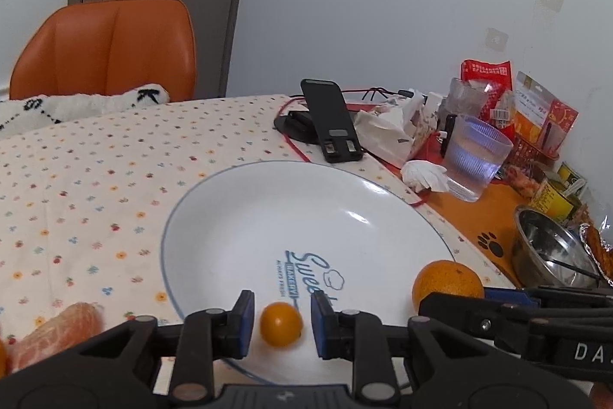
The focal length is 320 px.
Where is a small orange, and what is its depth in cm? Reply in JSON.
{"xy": [281, 324], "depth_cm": 16.5}
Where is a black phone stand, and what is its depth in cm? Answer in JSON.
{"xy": [331, 123], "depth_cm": 38.6}
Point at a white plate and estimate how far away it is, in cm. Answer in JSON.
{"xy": [245, 210], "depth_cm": 25.0}
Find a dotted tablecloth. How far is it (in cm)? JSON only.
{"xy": [51, 192], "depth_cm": 24.4}
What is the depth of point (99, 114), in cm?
54.8
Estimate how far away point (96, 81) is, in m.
0.60
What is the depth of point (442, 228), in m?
0.31
